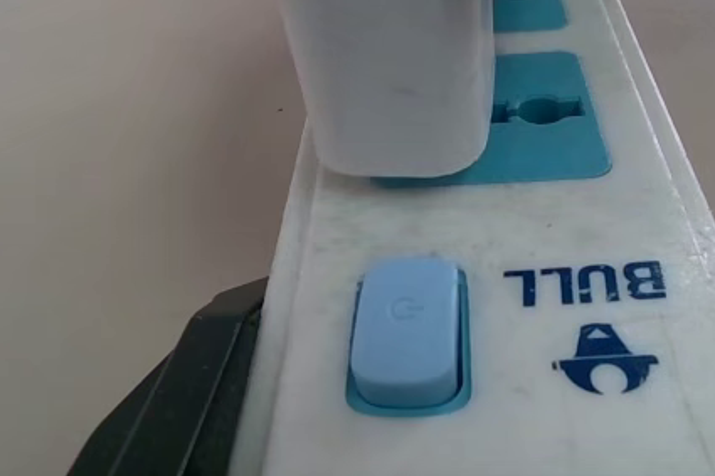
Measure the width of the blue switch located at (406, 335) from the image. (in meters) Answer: 0.011 meters
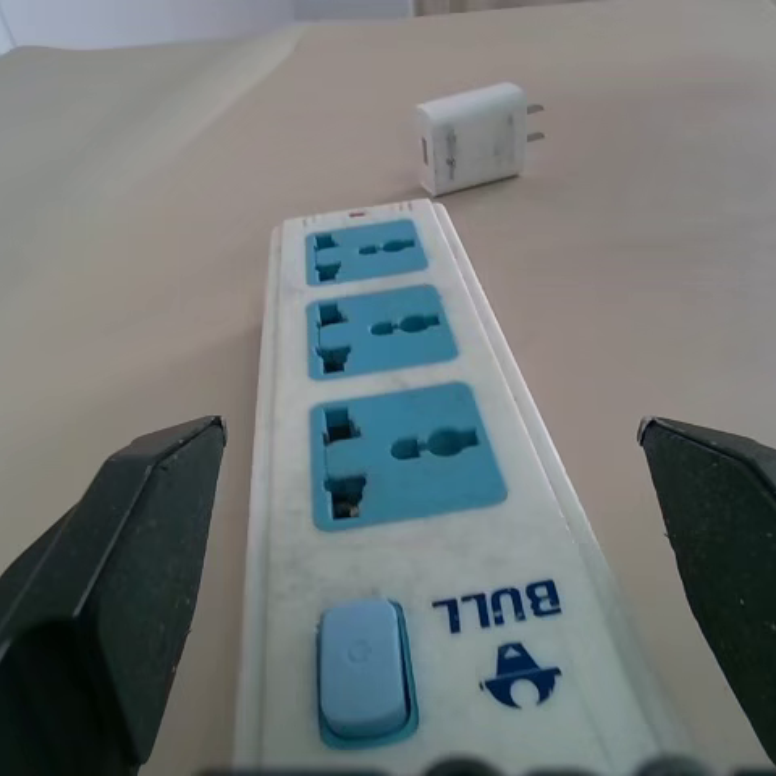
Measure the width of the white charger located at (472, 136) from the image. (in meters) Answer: 0.046 meters
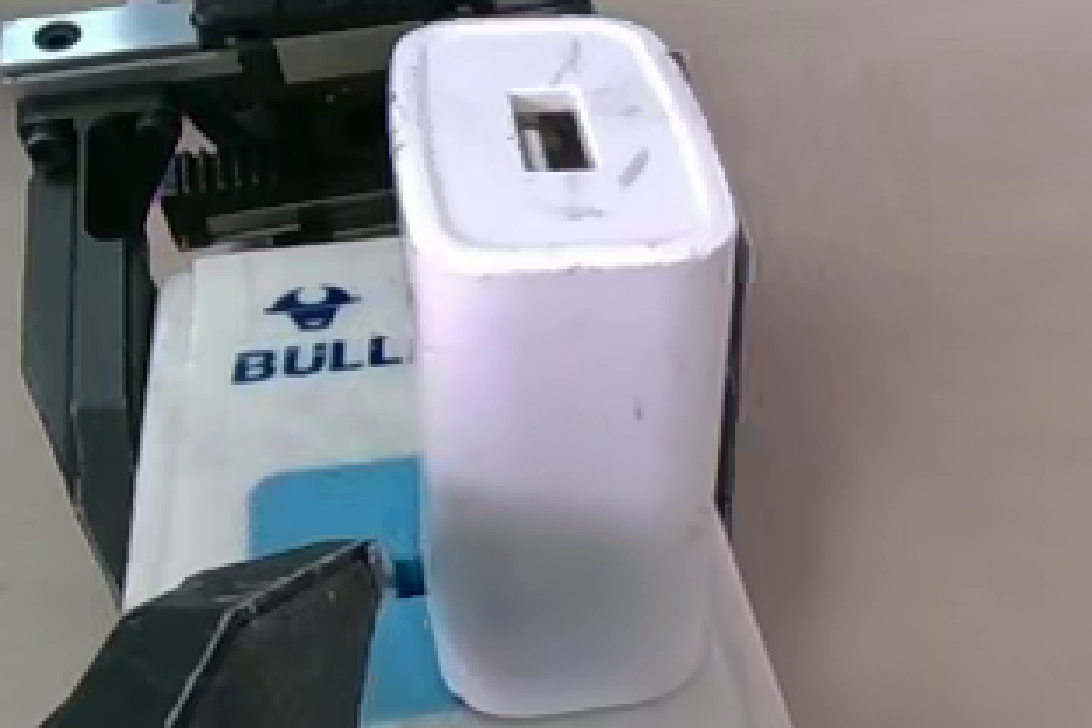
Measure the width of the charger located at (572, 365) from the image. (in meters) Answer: 0.026 meters
